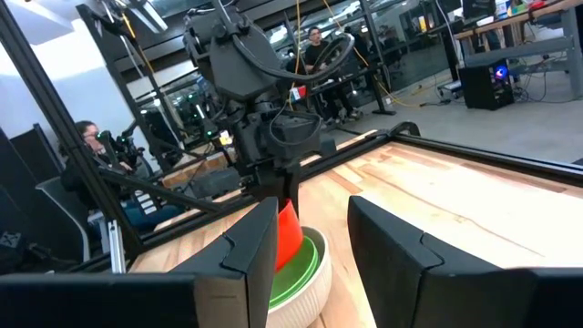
**Question:** Looking at the wrist camera feed, what's the up/down separation between the green bowl at pixel 294,274 and the gripper's pointing line? Report lengths in cm.
**Answer:** down by 17 centimeters

**Question:** For alignment with the off-white bowl at pixel 296,312, how should the TCP move across and up or down in its own frame? Report lengths in cm.
**Answer:** left by 1 centimeter, down by 18 centimeters

**Question:** Still short of the green bowl at pixel 294,274 after the jaws advance 40 centimeters straight ahead?
**Answer:** no

**Question:** What distance along the pointing axis separates the jaws from the off-white bowl at pixel 296,312? Report lengths in cm.
**Answer:** approximately 13 centimeters

